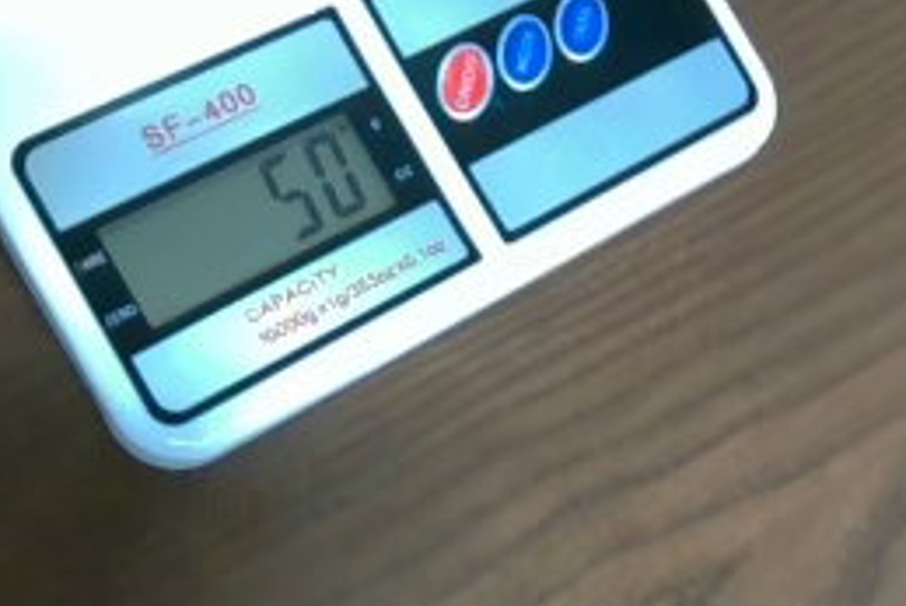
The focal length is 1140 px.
Move the display, not the camera: which way, horizontally, gets it centred in the image? Format: JSON
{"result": "right"}
Quick check: is the display less than 1cm wide? Format: JSON
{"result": false}
With the scale at (327, 54) as the fixed target, is the display moved down or up in the image? Format: JSON
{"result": "up"}
